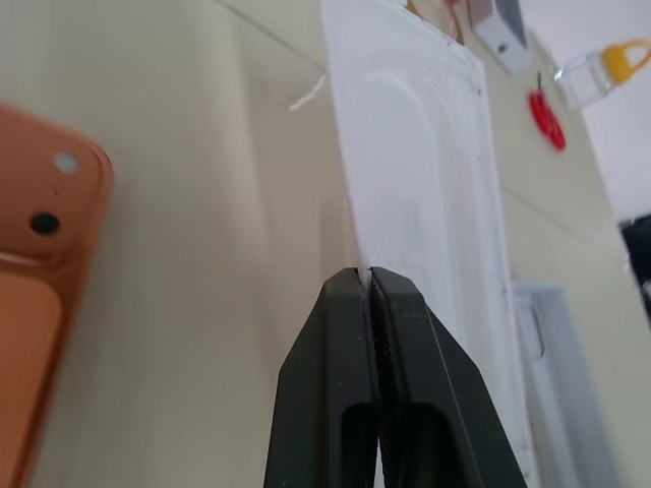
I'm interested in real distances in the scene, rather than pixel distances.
Question: What distance is there between the spot at (242, 255) and the spot at (242, 60)? Tell me briefly.
Answer: Looks like 10.6 centimeters.

Question: Depth check: which is nearer the camera, the spot at (308, 68) or the spot at (441, 380)? Tell me briefly.
Answer: the spot at (441, 380)

Question: Of the spot at (242, 60) and the spot at (541, 124), which has the smaller depth? Tell me briefly.
Answer: Looks like the spot at (242, 60).

Question: Is the spot at (561, 98) nearer the camera than the spot at (242, 255), or is it the reverse? Tell me briefly.
Answer: I'd say the spot at (242, 255).

Question: What's the camera's distance to the spot at (493, 19)? Tell me briefly.
Answer: It's about 44.5 centimeters away.

